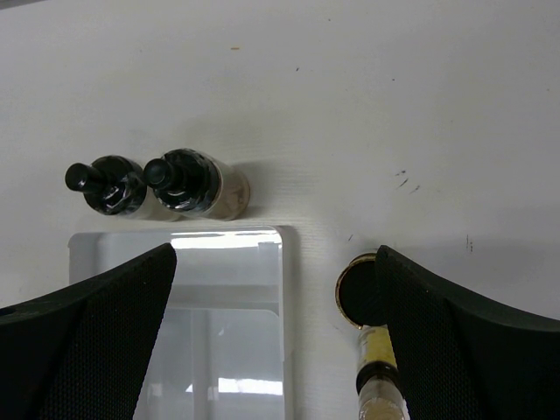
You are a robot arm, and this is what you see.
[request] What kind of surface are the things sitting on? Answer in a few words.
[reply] A scuffed, whitish tabletop
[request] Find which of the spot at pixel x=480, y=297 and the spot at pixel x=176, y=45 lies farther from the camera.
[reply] the spot at pixel x=176, y=45
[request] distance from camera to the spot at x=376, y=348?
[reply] around 29 cm
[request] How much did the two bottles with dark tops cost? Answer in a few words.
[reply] Can't tell from the photo.
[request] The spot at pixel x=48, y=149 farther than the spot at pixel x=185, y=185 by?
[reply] around 19 cm
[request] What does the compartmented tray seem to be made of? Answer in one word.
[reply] Plastic
